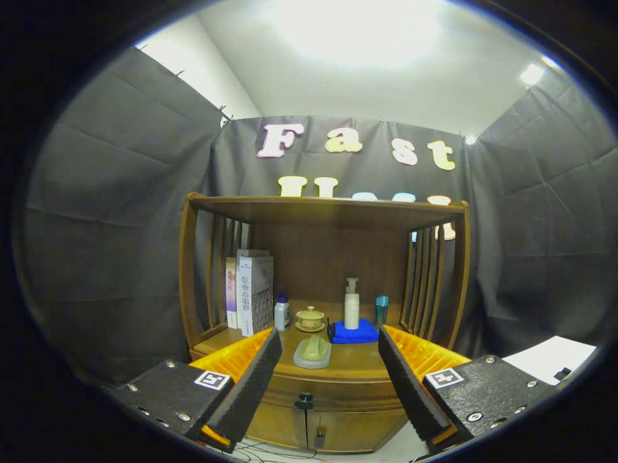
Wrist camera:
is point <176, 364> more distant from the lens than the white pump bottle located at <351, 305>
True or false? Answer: false
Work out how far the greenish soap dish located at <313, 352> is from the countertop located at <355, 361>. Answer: around 10.2 cm
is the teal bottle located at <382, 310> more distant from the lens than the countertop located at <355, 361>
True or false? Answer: true
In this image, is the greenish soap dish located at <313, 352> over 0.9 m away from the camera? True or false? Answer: false
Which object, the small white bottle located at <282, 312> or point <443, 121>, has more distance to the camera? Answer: point <443, 121>
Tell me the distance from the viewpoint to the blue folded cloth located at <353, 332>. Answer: around 50.2 cm
